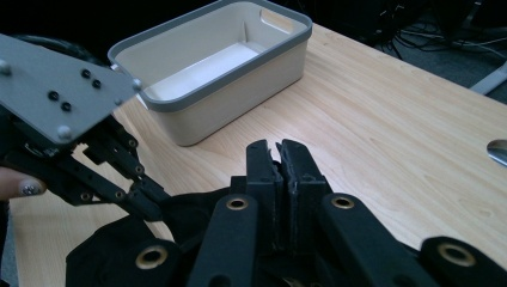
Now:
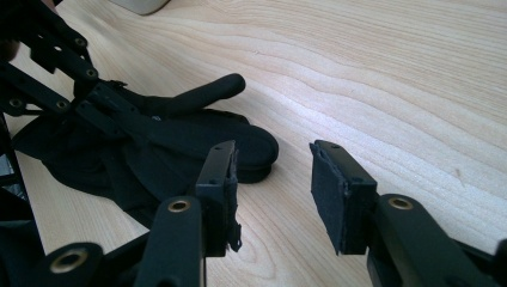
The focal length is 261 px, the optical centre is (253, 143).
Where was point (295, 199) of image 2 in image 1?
out of view
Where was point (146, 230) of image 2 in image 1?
out of view
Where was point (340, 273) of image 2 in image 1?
out of view
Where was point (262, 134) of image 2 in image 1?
out of view
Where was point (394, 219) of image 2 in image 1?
on the gripper
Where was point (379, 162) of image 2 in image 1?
out of view
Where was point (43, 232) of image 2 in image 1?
out of view
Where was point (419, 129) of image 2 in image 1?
out of view
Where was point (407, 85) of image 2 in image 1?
out of view
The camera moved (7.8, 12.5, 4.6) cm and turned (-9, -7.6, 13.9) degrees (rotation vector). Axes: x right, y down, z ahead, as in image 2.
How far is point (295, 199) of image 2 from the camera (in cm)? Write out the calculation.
Same point in image 1: out of view, so can't triangulate
Estimated depth ~ 15.4 cm
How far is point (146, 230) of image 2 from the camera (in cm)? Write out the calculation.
Same point in image 1: out of view, so can't triangulate
Estimated depth ~ 17.8 cm
